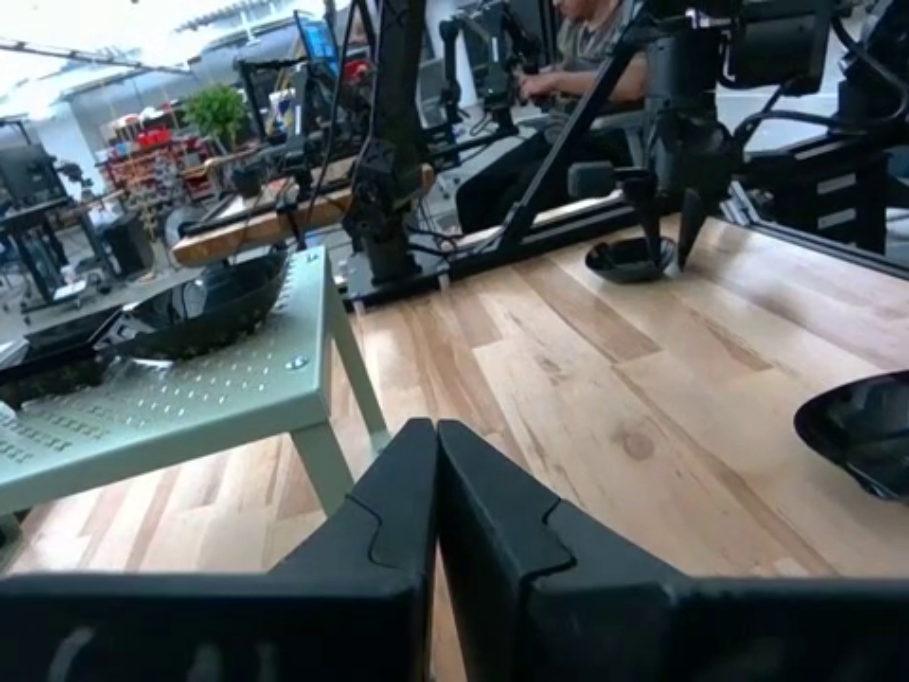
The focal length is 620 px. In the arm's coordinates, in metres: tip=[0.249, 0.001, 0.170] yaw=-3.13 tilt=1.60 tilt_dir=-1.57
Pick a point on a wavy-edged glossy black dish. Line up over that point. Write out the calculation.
Wavy-edged glossy black dish: pixel (898, 425)
Going straight down, the gripper lands: below the image
Offset right in the image ~ 0.217 m
Offset up in the image ~ 0.185 m
Image right, in the arm's axes = (cos(yaw), sin(yaw)) = (cos(-3.13), sin(-3.13)) = (-1.000, -0.012)
Image up, in the arm's axes = (-sin(yaw), cos(yaw)) = (0.012, -1.000)
Move = offset right * image right + offset up * image up = 0.217 * (-1.000, -0.012) + 0.185 * (0.012, -1.000) = (-0.215, -0.188) m
Goal = tip + move = (0.249, 0.001) + (-0.215, -0.188) = (0.034, -0.187) m
Length of the move = sqrt((-0.215)**2 + (-0.188)**2) = 0.286 m
Lined up before the move (within 0.02 m)? 0.286 >= 0.02, so no
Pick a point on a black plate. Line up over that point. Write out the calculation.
Black plate: pixel (190, 321)
Going straight down, the gripper lands: below the image
Offset right in the image ~ -0.111 m
Offset up in the image ~ 0.189 m
Image right, in the arm's axes = (cos(yaw), sin(yaw)) = (cos(-3.13), sin(-3.13)) = (-1.000, -0.012)
Image up, in the arm's axes = (-sin(yaw), cos(yaw)) = (0.012, -1.000)
Move = offset right * image right + offset up * image up = -0.111 * (-1.000, -0.012) + 0.189 * (0.012, -1.000) = (0.113, -0.188) m
Goal = tip + move = (0.249, 0.001) + (0.113, -0.188) = (0.362, -0.187) m
Length of the move = sqrt(0.113**2 + (-0.188)**2) = 0.219 m
Lined up before the move (within 0.02 m)? 0.219 >= 0.02, so no
